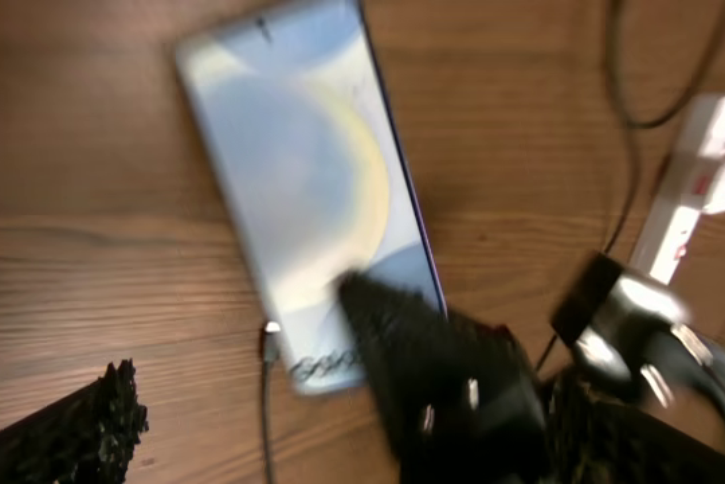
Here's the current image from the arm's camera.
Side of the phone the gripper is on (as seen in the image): right
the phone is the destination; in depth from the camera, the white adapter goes closer
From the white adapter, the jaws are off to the left as seen in the photo.
